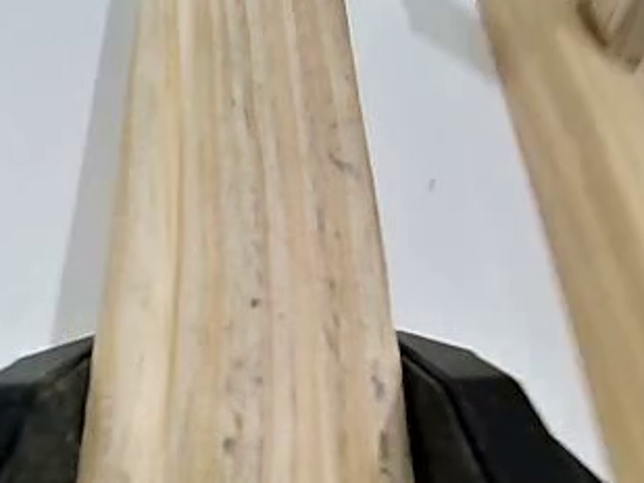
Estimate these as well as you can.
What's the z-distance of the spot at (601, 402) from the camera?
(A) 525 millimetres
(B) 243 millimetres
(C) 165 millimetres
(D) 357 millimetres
(C)

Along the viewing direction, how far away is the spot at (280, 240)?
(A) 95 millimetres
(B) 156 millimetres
(A)

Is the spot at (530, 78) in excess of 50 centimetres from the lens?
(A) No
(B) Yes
(A)

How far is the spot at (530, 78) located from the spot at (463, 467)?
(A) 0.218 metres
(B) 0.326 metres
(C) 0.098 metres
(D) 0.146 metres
(A)

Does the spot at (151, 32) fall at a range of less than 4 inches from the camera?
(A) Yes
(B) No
(B)

